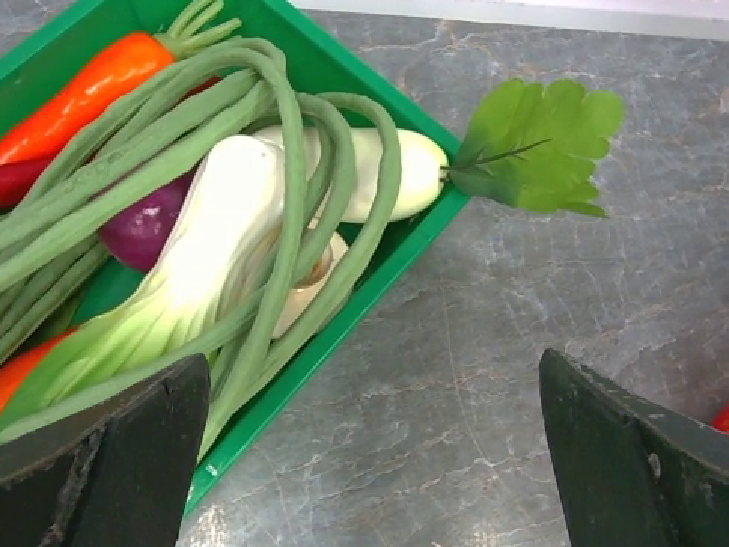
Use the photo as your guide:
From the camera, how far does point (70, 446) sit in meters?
0.09

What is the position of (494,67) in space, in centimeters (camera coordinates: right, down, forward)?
(9.8, -15.4, 44.3)

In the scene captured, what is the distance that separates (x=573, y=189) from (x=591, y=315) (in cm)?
12.8

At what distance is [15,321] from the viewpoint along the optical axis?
311 mm

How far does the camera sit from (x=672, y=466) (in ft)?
0.27

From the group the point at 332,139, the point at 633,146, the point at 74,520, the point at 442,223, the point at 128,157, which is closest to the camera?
the point at 74,520

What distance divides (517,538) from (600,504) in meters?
0.27

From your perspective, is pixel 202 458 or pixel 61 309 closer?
pixel 202 458

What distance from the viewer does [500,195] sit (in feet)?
1.06

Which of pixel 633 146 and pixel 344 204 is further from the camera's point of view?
pixel 633 146

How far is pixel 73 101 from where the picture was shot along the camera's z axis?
35.4 centimetres

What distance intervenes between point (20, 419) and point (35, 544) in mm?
210

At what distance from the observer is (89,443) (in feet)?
0.30

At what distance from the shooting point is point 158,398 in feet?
0.38

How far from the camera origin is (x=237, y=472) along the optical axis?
0.34 meters

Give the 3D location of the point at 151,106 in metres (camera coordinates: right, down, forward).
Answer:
(-0.125, -0.098, 0.352)

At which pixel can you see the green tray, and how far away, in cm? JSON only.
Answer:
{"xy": [320, 65], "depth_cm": 36.9}

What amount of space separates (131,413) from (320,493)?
0.855 ft
